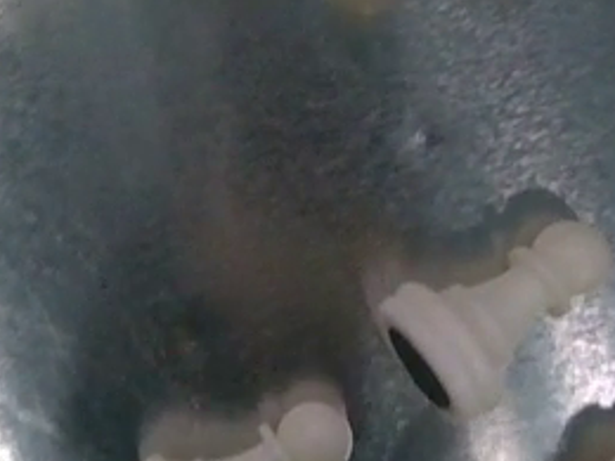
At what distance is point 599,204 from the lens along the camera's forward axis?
0.106m

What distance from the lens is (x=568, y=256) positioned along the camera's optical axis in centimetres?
10.1

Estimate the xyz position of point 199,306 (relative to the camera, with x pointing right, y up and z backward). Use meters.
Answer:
(-0.013, -0.009, -0.107)

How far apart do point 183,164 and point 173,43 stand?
1.4 cm

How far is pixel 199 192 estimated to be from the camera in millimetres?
105

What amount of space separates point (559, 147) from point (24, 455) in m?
0.071

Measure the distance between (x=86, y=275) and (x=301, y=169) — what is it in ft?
0.091

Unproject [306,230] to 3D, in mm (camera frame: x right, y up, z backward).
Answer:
(0, 0, -106)

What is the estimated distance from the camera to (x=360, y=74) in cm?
10.5

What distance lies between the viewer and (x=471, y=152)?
0.347ft

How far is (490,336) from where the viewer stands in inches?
3.83

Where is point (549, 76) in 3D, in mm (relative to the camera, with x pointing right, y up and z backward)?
(26, 17, -105)

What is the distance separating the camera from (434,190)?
4.17 inches

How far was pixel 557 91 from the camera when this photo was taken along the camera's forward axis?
0.105 m

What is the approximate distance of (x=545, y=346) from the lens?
0.354ft

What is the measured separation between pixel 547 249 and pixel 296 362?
0.030 m

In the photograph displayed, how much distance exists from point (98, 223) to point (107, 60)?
0.062 feet

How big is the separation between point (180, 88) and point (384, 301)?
3.3 centimetres
